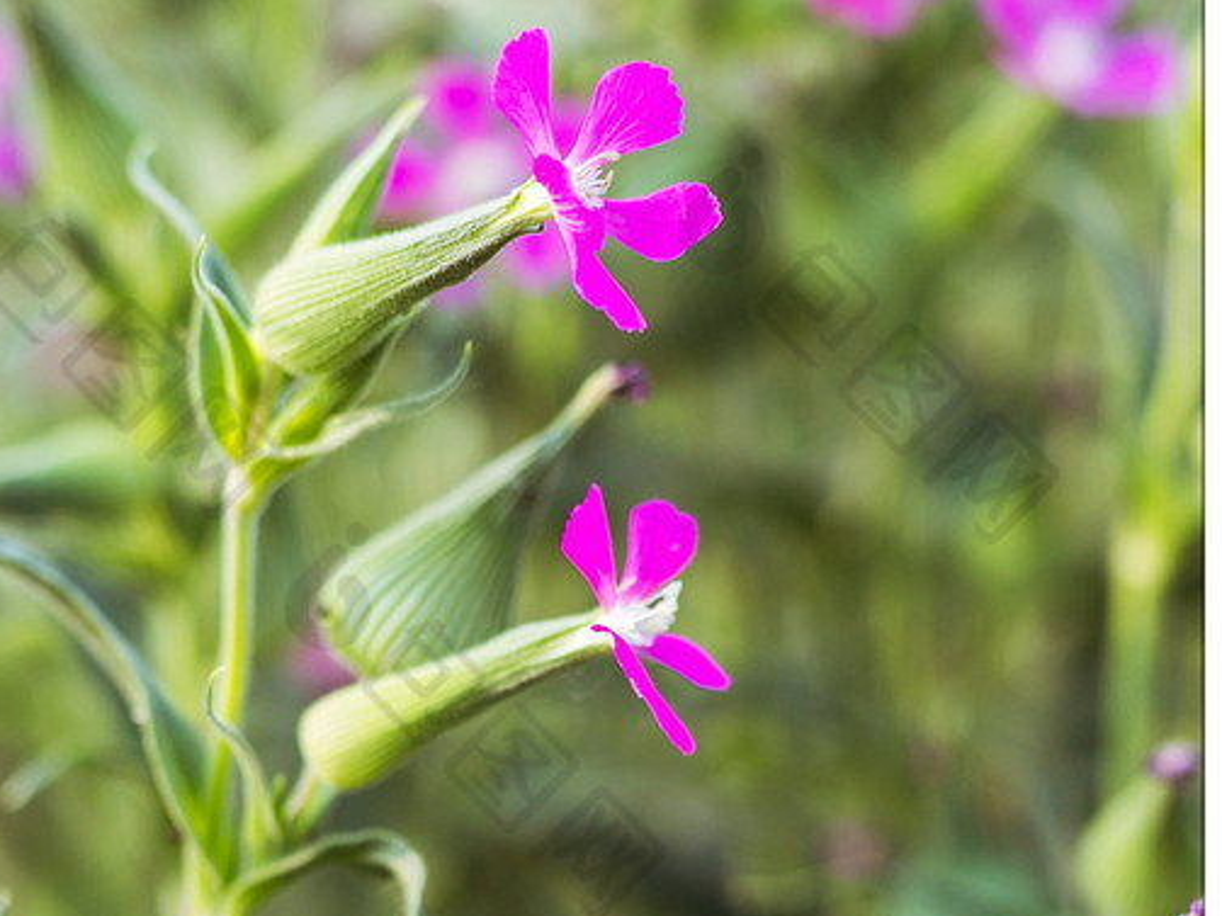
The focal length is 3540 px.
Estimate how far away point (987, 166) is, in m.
0.180
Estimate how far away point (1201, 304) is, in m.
0.165
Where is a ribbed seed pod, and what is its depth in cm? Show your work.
Pixel: (450, 555)
Edges: (346, 659), (630, 372)
Size in pixels = sqrt((630 - 346)^2 + (659 - 372)^2) = 404 px
Physical size: about 1.5 cm
Distance = focal length * physical size / size in pixels = 3540 * 1.5 / 404 = 13.1 cm
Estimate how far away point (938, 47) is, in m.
0.186
